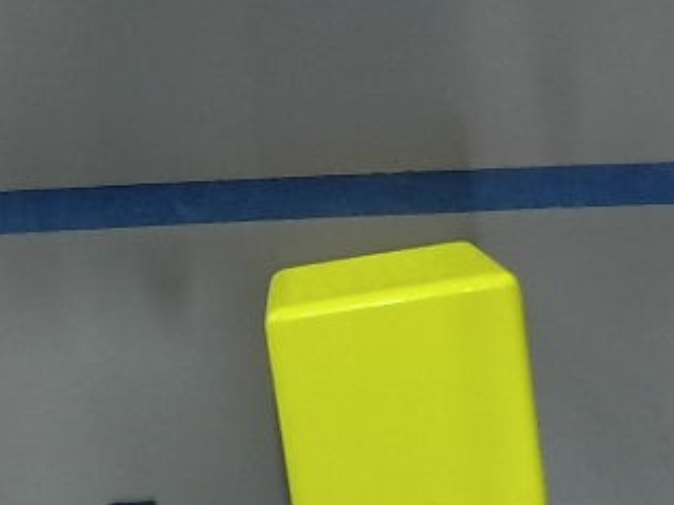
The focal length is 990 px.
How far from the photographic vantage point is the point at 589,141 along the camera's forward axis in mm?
232

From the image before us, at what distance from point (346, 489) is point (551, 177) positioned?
0.296ft

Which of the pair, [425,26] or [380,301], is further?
[425,26]

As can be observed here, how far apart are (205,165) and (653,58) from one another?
0.354ft

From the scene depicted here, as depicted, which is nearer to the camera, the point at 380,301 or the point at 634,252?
the point at 380,301

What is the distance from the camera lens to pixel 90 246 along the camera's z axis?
229 millimetres

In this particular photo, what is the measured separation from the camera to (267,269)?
23.2cm

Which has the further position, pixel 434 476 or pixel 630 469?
pixel 630 469

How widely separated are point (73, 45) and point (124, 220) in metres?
0.041

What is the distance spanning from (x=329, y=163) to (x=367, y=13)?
3.6 cm

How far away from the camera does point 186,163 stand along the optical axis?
0.748 feet

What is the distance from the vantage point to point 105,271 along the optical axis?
23.0 cm

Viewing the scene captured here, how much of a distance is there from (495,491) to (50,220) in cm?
11.6

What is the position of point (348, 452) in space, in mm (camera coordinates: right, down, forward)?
(2, 38, 190)

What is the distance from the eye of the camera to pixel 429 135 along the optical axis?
230 millimetres

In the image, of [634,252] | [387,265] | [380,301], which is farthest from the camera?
[634,252]

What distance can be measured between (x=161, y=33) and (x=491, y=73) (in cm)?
7.7

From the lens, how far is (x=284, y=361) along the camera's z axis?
187mm

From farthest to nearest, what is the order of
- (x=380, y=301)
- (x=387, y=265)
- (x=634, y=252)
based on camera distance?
1. (x=634, y=252)
2. (x=387, y=265)
3. (x=380, y=301)

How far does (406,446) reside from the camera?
0.190m

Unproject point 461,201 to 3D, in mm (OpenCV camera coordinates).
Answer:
(29, -12, 233)

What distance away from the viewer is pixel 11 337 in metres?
0.231

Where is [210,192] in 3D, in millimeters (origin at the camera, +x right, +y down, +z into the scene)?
(-29, -14, 229)
